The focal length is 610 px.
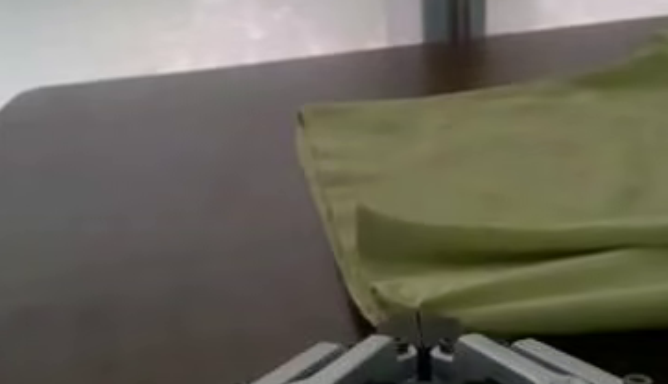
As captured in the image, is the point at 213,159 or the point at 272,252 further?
the point at 213,159

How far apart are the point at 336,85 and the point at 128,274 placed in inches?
12.29

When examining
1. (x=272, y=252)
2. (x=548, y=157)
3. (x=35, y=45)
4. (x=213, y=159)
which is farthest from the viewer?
(x=35, y=45)

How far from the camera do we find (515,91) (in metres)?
0.522

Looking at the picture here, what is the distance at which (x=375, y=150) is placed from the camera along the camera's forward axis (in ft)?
1.503

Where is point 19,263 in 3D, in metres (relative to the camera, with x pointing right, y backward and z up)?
(-0.185, -0.378, -0.042)

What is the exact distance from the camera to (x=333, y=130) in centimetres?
49.6

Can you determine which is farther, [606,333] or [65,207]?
[65,207]

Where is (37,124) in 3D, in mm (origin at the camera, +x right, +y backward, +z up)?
(-273, -589, 63)

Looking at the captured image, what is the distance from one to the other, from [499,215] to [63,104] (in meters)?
0.471

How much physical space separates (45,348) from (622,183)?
0.342 m

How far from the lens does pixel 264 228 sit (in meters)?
0.386

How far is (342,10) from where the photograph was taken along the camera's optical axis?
0.858 meters

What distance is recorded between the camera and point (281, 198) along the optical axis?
1.375 feet

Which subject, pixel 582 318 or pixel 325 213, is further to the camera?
pixel 325 213

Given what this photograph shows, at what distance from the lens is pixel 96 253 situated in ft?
1.246

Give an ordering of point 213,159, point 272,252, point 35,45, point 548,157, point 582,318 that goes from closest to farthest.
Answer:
point 582,318
point 272,252
point 548,157
point 213,159
point 35,45

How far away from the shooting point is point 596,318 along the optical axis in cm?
26.3

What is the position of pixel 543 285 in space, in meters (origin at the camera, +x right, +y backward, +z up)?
(0.099, -0.280, -0.044)

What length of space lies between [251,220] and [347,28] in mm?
544

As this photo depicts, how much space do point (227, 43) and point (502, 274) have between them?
2.190ft

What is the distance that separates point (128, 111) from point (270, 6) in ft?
1.076

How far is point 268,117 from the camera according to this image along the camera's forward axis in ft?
1.811
